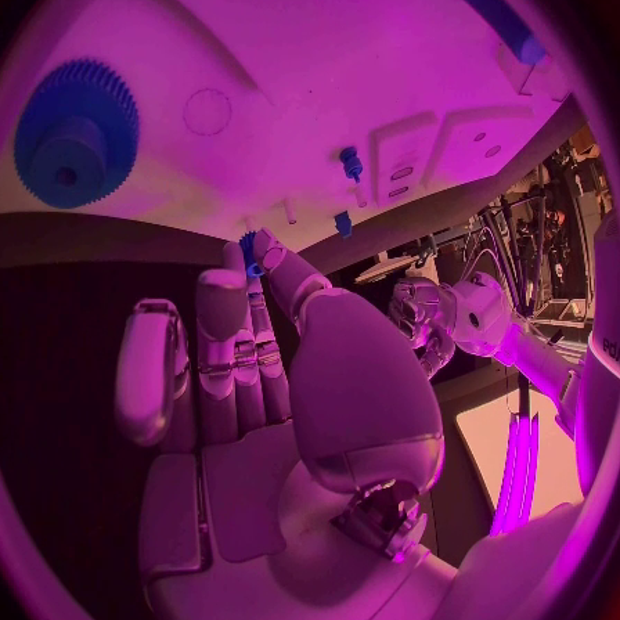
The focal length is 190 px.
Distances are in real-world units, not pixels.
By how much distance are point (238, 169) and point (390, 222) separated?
0.302 metres

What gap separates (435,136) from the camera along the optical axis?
11.0 cm

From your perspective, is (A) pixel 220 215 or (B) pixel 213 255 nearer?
(A) pixel 220 215

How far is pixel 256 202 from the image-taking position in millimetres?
147

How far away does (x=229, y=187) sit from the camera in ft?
0.379

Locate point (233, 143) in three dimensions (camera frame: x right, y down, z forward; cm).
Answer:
(-4.2, -7.6, 8.4)

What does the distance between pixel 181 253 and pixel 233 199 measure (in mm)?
103

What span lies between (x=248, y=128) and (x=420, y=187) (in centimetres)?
21.2

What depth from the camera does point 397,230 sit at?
395mm

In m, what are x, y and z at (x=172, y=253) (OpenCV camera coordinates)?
(-0.155, -0.052, 0.172)

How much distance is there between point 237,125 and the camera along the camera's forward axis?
0.243ft

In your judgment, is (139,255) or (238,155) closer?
(238,155)

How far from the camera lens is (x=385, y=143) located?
0.112 m

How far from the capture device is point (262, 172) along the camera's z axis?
116 millimetres

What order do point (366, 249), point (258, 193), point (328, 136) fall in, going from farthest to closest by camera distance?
point (366, 249) > point (258, 193) > point (328, 136)

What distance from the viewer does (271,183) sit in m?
0.131

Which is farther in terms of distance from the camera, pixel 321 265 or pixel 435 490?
pixel 435 490

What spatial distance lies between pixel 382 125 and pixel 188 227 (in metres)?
0.166

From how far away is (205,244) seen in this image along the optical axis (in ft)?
0.611

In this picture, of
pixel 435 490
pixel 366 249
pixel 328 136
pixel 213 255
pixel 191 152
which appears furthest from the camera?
pixel 435 490

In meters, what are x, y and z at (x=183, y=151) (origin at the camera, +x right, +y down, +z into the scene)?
(-0.066, -0.069, 0.072)

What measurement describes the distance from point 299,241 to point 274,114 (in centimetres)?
19.9

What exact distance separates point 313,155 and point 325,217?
109mm
